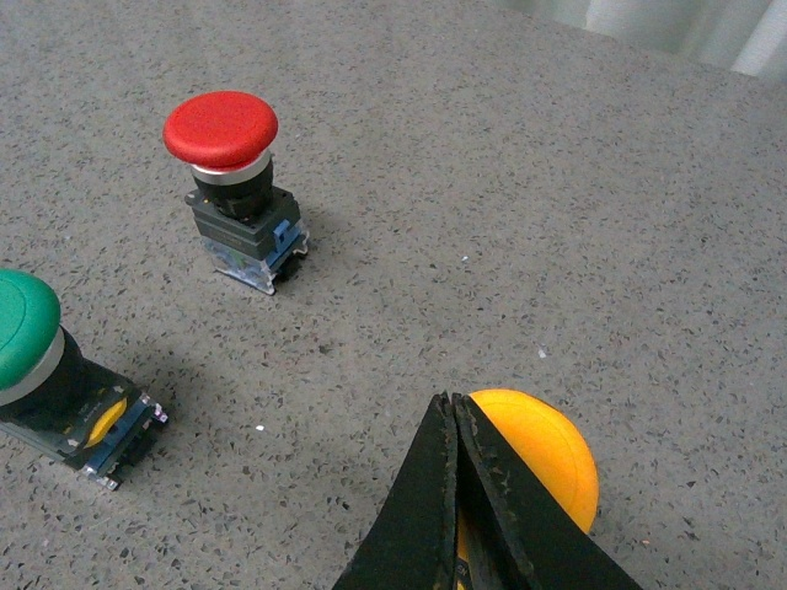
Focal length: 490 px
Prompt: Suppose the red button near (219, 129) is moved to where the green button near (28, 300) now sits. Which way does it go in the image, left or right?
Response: left

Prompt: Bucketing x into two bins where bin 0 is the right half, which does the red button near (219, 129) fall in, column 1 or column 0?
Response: column 1

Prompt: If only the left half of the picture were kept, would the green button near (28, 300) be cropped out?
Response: no

